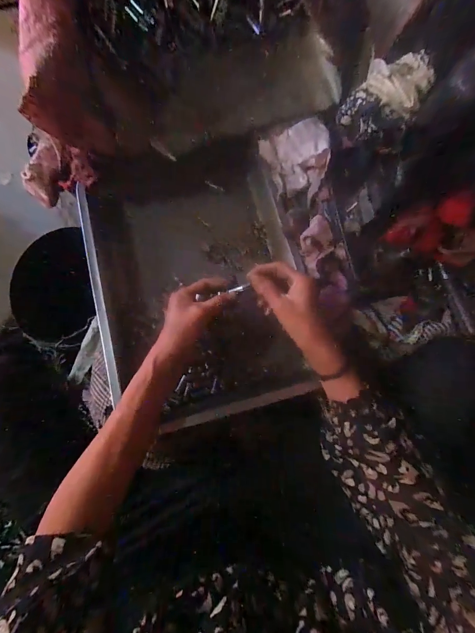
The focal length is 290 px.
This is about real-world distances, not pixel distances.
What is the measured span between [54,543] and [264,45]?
0.66 m

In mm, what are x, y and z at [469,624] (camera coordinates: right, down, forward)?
(179, 237, 220)

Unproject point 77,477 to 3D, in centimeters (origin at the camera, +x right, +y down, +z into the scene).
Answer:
(-15.6, 15.6, 27.9)

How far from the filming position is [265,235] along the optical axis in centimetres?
45.7

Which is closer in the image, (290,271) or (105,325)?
(290,271)

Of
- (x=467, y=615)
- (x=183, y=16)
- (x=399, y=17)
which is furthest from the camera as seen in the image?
(x=183, y=16)

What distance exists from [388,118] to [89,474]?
0.47 m

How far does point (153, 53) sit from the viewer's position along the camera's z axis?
0.41m

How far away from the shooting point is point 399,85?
11.07 inches

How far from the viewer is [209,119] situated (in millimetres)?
442

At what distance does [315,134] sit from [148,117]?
24.7cm

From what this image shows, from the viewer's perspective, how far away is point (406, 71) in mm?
288

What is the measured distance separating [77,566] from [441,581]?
31.2 cm

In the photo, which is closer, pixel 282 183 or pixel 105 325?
pixel 105 325

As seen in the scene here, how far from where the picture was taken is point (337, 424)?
1.101 feet

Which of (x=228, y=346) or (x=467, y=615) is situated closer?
(x=467, y=615)

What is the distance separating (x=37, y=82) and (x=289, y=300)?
1.167 feet

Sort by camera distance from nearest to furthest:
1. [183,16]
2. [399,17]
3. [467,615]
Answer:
1. [467,615]
2. [399,17]
3. [183,16]

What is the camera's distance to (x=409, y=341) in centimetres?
37.0

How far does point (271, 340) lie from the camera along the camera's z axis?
0.41 metres

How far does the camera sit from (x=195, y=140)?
0.45m

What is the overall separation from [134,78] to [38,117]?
0.17 metres

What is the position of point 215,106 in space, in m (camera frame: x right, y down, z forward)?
(-0.035, -0.323, 0.441)
